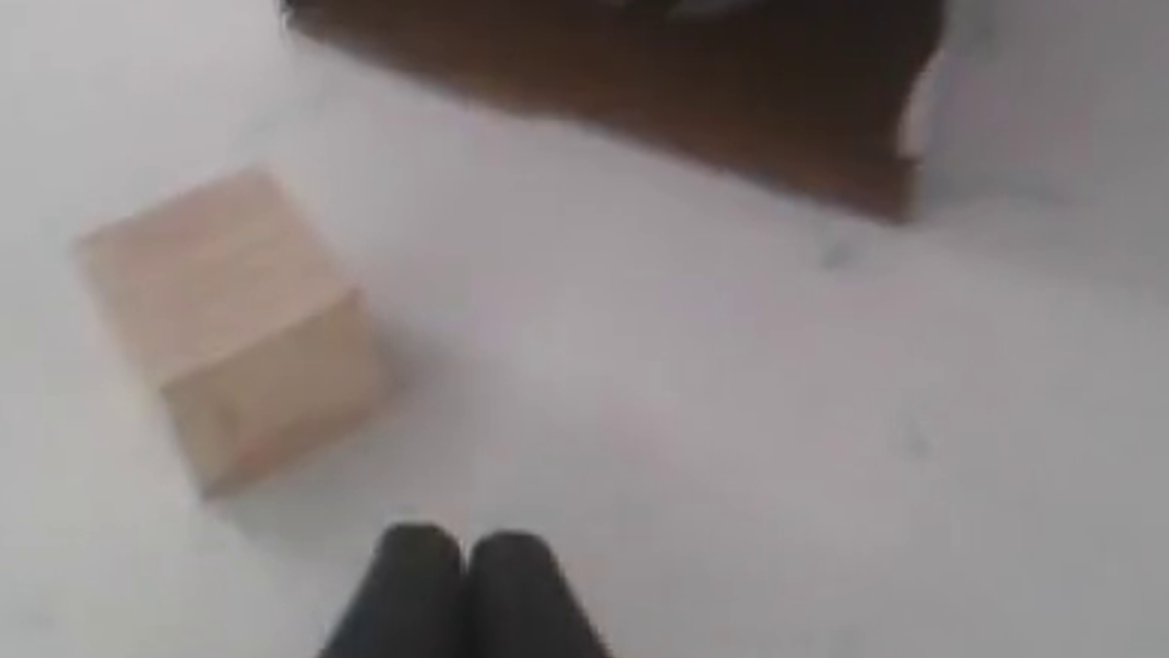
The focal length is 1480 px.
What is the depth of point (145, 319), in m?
0.388
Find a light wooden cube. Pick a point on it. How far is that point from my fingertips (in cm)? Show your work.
Where the fingertips would meet: pixel (458, 641), depth ≈ 12.0 cm
Light wooden cube: pixel (238, 313), depth ≈ 38.8 cm
Forward = object depth - fingertip depth = 38.8 - 12.0 = 26.8 cm
Right of the fingertips ≈ -5.9 cm
Down from the fingertips ≈ -1.5 cm
Straight-line distance = sqrt(forward^2 + right^2 + down^2) = sqrt(26.8^2 + (-5.9)^2 + (-1.5)^2) = 27.5 cm
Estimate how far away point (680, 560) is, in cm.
40.3
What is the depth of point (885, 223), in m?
0.476
